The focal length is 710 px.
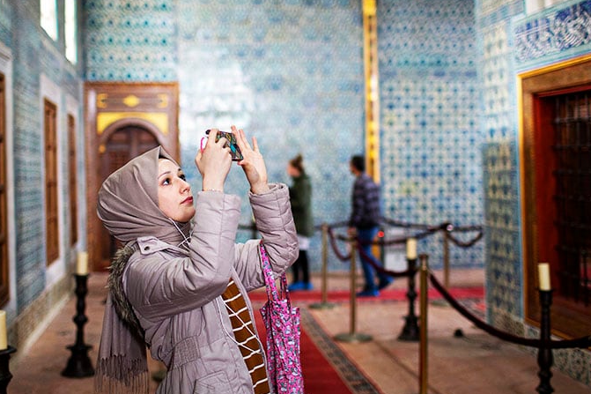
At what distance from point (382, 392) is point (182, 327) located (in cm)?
304

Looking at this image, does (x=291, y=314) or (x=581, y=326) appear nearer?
(x=291, y=314)

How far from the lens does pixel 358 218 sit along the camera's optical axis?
8321mm

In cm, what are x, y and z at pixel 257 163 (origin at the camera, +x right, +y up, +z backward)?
(-11, 10, -214)

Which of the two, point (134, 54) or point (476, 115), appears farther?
point (134, 54)

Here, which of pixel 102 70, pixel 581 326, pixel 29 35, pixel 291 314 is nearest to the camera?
pixel 291 314

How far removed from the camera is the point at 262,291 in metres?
8.91

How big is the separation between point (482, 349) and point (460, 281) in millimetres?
3717

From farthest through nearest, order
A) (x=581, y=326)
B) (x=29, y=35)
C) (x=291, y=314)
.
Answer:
1. (x=29, y=35)
2. (x=581, y=326)
3. (x=291, y=314)

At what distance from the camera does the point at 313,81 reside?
33.9ft

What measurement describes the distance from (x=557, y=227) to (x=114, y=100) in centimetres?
651

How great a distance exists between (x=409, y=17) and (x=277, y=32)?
199 centimetres

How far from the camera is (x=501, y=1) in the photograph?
5.97 meters

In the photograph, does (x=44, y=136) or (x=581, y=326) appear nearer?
(x=581, y=326)

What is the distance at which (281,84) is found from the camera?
33.7 ft

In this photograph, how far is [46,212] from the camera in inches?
267

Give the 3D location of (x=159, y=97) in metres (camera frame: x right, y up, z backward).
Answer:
(-1.93, 1.41, -10.04)

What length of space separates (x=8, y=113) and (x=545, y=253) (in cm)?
417

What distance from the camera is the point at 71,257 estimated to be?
859 cm

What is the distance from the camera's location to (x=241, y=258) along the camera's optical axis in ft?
7.60

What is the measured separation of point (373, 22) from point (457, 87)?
1590 mm

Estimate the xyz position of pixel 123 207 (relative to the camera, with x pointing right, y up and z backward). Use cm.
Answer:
(-50, -3, -206)

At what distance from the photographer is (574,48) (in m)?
4.92
